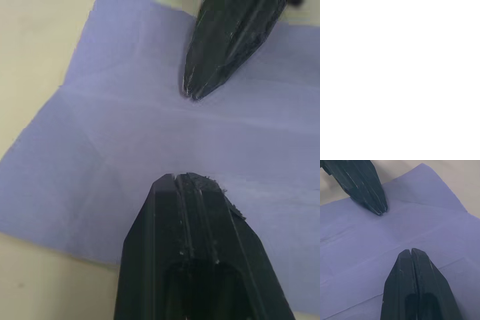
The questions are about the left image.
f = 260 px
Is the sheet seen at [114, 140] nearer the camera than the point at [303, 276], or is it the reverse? the point at [303, 276]
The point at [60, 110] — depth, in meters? about 0.111m
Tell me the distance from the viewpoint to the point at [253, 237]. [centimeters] about 6.4cm
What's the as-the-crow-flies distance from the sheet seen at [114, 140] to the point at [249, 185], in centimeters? about 5.5cm
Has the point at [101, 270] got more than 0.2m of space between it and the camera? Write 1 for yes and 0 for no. 0
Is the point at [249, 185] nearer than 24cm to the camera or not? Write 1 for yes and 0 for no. 1
